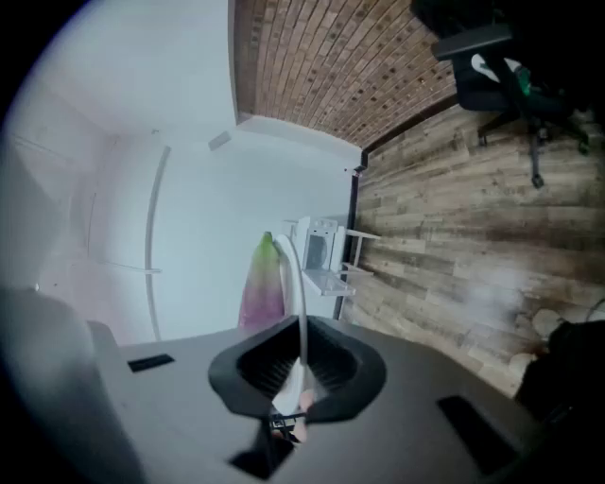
1. If you measured from the camera, would pixel <286, 152> or pixel <255, 138> be closer?
pixel <255, 138>
2. What's the range from the camera to the microwave at <316, 248>? Measure in m. Round it.
~1.3 metres
3. Distance of pixel <314, 200> from the lens? Measure in m. Round it.
~1.4 metres
4. Depth to pixel <223, 289>, please. Measure in m. Round it.
~1.2 metres
